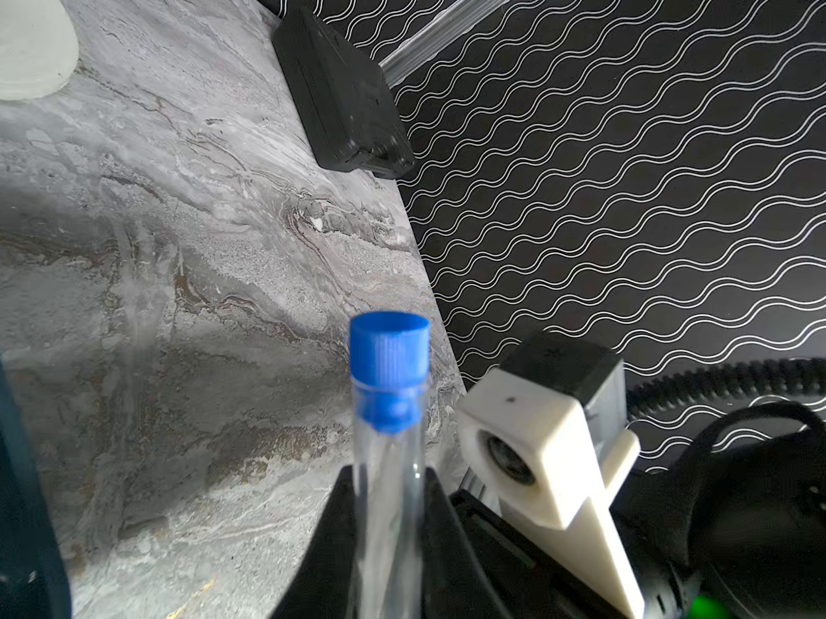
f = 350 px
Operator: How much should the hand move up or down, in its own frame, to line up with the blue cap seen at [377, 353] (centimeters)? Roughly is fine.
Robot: The up/down offset of the blue cap seen at [377, 353] from the tool axis, in the end effector's frame, is 5 cm up.
